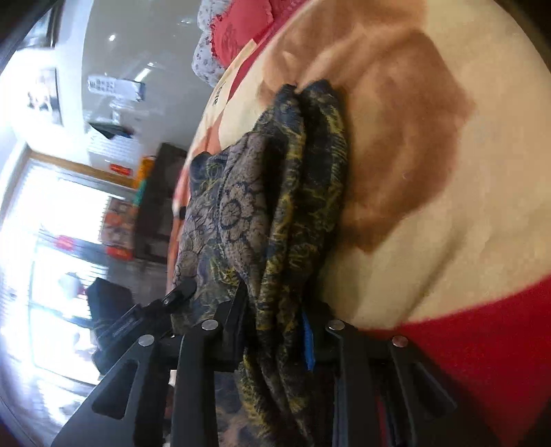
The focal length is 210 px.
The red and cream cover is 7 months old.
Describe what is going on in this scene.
A black gripper is reaching towards a crumpled, dark patterned piece of fabric lying on a red and cream cover. The room behind is blurry and appears tilted, with daylight coming in and some colourful items near the wall.
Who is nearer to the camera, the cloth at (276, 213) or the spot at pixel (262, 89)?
the cloth at (276, 213)
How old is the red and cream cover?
7 months
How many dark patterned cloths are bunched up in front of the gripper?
There is one dark patterned cloth.
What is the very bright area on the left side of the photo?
A window
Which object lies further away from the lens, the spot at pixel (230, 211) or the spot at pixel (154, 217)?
the spot at pixel (154, 217)
